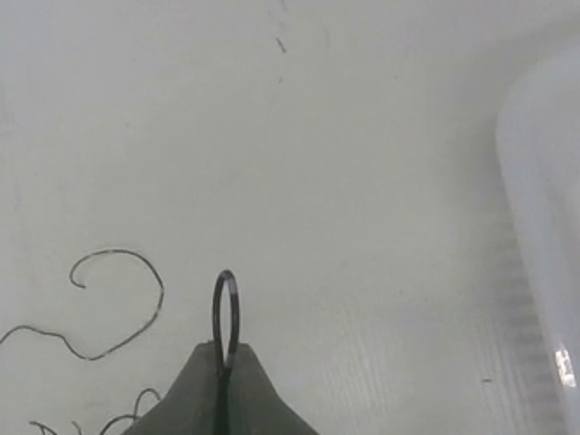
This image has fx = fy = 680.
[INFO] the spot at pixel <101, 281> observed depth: 466 millimeters
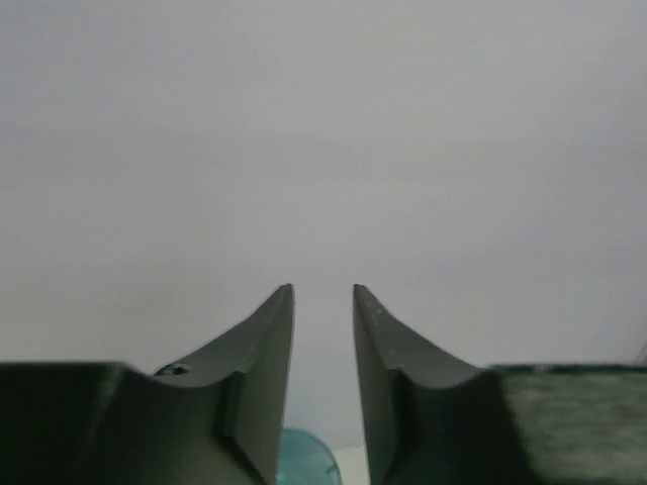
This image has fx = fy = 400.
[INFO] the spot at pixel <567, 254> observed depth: 588 millimeters
